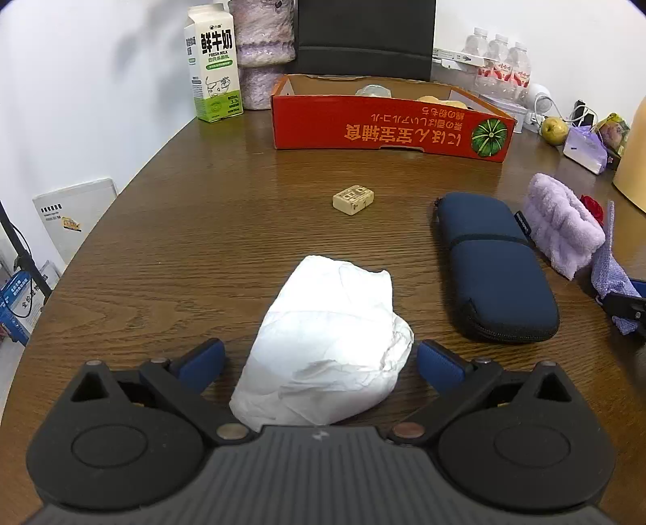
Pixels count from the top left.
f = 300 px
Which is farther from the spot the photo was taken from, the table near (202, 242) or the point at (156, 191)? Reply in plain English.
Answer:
Of the table near (202, 242) and the point at (156, 191), the one farther from the camera is the point at (156, 191).
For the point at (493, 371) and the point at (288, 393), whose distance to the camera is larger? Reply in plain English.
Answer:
As for the point at (493, 371) and the point at (288, 393), the farther away is the point at (288, 393).
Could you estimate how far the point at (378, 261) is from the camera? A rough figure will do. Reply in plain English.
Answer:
Measured from the camera, the point at (378, 261) is 21cm away.
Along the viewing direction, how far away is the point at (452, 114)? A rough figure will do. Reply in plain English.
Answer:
Looking through the camera, the point at (452, 114) is about 32cm away.
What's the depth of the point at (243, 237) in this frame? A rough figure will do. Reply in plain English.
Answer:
The depth at the point at (243, 237) is 23cm.
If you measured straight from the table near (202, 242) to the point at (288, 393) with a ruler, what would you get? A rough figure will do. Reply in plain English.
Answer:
The table near (202, 242) and the point at (288, 393) are 15cm apart.
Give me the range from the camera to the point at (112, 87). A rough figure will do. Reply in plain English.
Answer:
In camera coordinates, the point at (112, 87) has a depth of 51cm.
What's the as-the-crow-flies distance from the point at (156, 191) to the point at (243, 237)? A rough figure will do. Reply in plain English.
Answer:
The 3D distance between the point at (156, 191) and the point at (243, 237) comes to 15cm.
